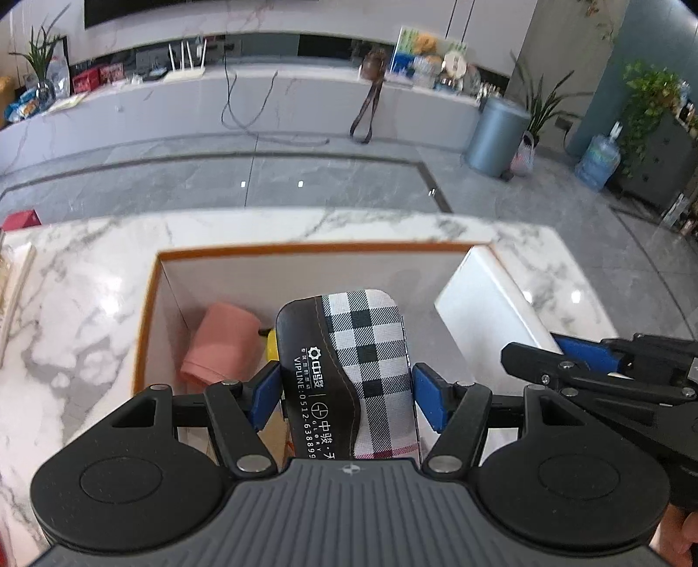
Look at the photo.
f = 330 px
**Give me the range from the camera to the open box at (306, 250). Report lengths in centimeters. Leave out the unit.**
25.1

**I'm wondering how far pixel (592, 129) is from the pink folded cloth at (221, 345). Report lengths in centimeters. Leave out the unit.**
275.1

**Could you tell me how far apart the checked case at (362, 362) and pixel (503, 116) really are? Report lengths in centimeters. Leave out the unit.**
159.1

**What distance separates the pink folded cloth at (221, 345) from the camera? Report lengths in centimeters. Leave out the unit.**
24.8

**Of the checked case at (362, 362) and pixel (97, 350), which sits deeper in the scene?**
pixel (97, 350)

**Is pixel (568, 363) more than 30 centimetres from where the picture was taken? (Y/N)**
N

